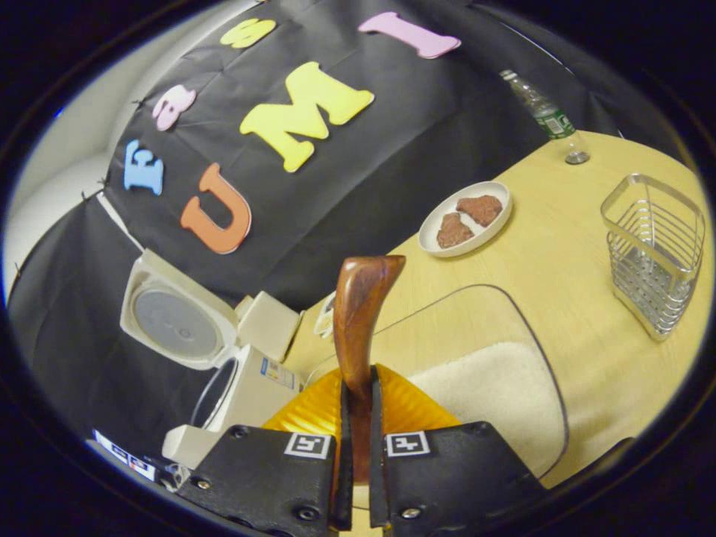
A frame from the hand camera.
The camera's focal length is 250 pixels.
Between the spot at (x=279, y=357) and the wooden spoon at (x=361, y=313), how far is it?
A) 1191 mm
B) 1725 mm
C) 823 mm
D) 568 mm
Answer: D)
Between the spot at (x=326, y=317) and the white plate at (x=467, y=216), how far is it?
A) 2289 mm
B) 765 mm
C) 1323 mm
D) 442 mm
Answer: D)
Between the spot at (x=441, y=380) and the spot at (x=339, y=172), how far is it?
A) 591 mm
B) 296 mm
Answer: A)
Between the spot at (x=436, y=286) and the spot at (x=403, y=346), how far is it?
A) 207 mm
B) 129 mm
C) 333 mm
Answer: B)
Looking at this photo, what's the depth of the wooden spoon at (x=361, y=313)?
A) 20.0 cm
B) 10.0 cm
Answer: B)
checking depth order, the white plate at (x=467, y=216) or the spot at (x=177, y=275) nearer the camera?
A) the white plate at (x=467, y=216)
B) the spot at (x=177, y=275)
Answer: B)
